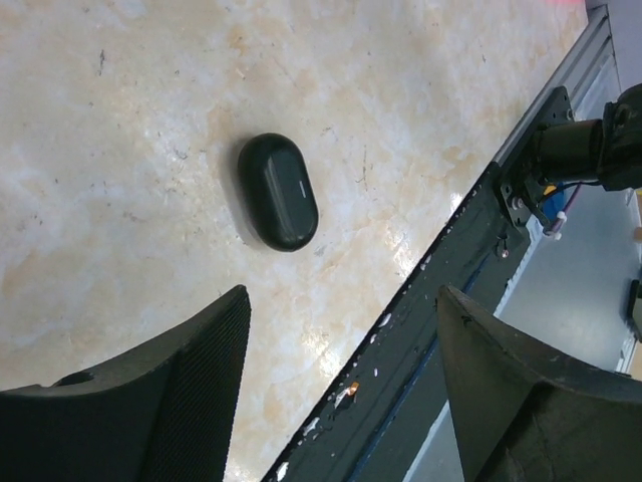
Depth of the point at column 627, row 164 from the viewer (inches)?
Answer: ~14.7 inches
Depth of the point at column 227, row 79 from the viewer (inches)?
Answer: ~9.3 inches
Depth of the point at column 326, row 322 from the viewer (inches)?
Answer: ~11.5 inches
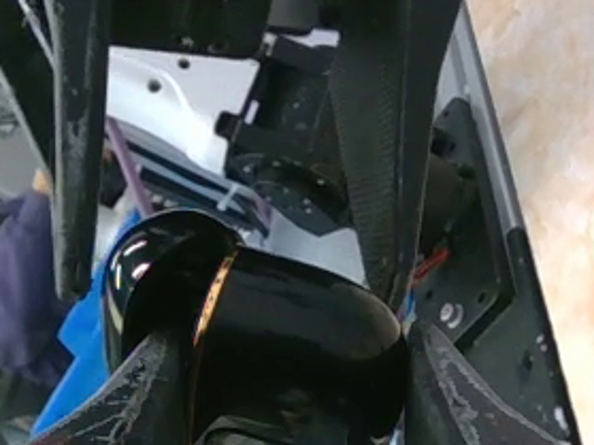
Depth of the point at column 484, row 156 from the viewer (inches)?
Answer: ~22.0 inches
Depth of the point at column 147, row 73 from the viewer (inches)?
Answer: ~18.8 inches
Depth of the point at column 173, row 286 from the viewer (inches)?
Answer: ~5.5 inches
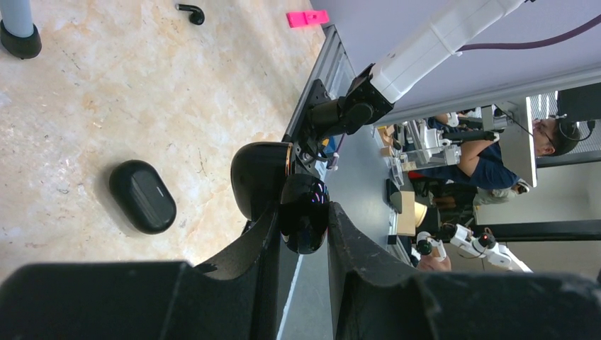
Depth of the point at column 91, row 229 from the viewer (inches)?
Answer: ~9.1 inches
Depth of the point at column 42, row 226 from the viewer (inches)?
Answer: ~8.1 inches
Depth of the point at column 298, row 84 from the viewer (inches)?
Answer: ~21.6 inches
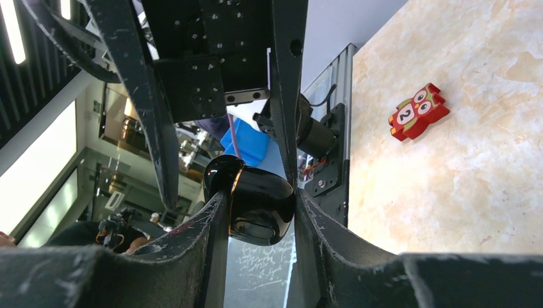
Depth of the point at column 197, row 291 from the viewer (inches)?
Answer: ~2.7 inches
Depth of the point at column 27, row 126 from the viewer (inches)?
Answer: ~141.3 inches
Depth of the point at column 246, row 156 from the viewer (inches)?
Answer: ~34.1 inches
